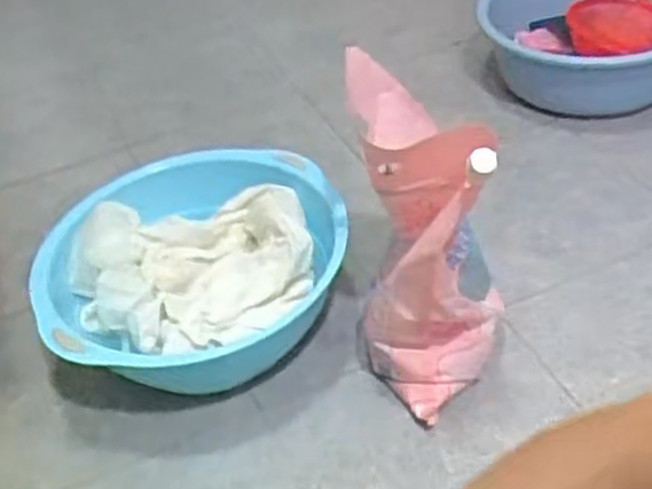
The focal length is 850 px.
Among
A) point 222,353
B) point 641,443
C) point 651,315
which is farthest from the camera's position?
point 651,315

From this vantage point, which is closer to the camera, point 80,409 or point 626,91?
point 80,409

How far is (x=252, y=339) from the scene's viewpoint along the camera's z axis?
896 millimetres

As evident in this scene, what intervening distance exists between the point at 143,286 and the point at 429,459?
0.380 metres

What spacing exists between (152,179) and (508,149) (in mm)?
550

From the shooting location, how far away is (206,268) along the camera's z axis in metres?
1.017

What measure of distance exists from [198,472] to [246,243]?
0.291m

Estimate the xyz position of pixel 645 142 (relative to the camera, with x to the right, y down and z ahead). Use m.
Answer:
(0.463, -0.148, 1.233)

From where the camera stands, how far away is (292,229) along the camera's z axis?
99.8 centimetres

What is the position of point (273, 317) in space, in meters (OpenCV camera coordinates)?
(-0.057, 0.080, 0.929)

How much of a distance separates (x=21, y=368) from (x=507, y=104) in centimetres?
83.3

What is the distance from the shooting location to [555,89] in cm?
127.9

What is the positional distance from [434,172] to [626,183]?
49.8cm

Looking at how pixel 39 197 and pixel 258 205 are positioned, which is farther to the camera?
pixel 39 197

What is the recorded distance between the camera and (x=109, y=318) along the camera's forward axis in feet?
3.229

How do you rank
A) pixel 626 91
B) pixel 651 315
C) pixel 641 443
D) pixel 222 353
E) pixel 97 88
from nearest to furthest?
1. pixel 641 443
2. pixel 222 353
3. pixel 651 315
4. pixel 626 91
5. pixel 97 88

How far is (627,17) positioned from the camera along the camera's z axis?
139.2 centimetres

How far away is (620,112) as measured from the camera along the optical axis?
1.300 metres

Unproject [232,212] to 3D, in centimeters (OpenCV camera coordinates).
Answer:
(-11.8, -4.0, 107.3)

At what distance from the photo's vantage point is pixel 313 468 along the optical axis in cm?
87.1

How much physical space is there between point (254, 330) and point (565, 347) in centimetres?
35.0

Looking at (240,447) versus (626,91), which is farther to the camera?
(626,91)

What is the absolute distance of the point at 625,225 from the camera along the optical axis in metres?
1.126
